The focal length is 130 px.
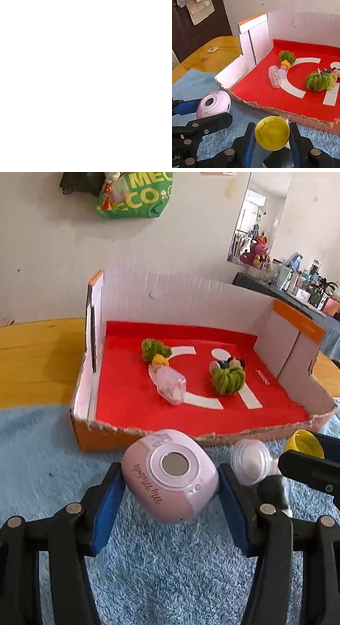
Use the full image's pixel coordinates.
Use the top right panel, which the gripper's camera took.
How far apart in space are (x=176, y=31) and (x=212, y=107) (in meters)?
1.224

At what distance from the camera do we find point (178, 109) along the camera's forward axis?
15.9cm

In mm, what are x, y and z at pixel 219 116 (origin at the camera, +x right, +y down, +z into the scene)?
(-40, 35, 138)

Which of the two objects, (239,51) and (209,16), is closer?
(239,51)

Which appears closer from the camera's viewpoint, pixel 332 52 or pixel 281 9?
pixel 332 52

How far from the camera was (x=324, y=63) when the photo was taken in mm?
267

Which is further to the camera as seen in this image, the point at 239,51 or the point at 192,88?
the point at 239,51

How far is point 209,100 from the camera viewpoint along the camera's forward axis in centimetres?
16.4

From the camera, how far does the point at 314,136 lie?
0.157 meters

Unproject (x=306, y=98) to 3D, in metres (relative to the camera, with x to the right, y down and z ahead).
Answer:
(0.083, 0.023, 0.205)

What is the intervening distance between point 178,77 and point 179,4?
38.48 inches

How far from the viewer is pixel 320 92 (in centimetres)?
20.8

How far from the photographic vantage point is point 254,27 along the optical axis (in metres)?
0.283

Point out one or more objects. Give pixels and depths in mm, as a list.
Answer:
- round yellow plastic lid [272, 132]: 107 mm

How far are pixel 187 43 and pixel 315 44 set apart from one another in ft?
4.056

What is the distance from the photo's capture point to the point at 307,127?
0.169 metres

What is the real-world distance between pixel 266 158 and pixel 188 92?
0.257 metres

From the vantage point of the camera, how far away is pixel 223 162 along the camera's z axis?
0.211 feet
